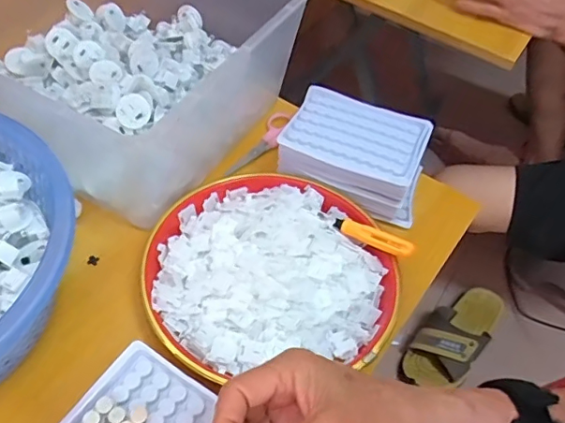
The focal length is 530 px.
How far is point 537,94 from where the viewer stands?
3.686 feet

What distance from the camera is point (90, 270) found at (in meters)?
0.466

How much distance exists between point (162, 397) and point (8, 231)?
19.0cm

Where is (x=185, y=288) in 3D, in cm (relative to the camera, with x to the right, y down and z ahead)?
(-8.3, 6.6, 44.2)

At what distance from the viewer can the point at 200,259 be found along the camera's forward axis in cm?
45.7

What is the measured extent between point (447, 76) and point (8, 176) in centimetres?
124.3

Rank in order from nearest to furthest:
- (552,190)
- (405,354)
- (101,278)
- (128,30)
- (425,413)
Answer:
1. (425,413)
2. (101,278)
3. (128,30)
4. (552,190)
5. (405,354)

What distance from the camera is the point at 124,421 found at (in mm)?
322

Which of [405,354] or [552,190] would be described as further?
[405,354]

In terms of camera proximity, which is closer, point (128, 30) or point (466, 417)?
point (466, 417)

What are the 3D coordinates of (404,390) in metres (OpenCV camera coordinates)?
(0.065, 0.096, 0.278)

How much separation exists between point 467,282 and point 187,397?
862mm

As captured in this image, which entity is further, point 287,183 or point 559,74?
point 559,74

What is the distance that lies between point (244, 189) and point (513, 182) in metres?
0.503

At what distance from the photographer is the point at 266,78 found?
603 millimetres

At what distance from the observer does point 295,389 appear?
0.911 feet

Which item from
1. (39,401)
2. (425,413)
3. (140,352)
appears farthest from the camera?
(39,401)

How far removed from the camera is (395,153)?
51.6 centimetres

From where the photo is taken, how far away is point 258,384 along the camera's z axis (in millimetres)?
275

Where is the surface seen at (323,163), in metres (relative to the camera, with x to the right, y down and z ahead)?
(0.039, -0.045, 0.509)

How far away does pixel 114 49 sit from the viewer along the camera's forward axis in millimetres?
574

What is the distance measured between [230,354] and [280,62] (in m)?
0.331

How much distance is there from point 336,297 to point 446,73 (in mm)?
1139
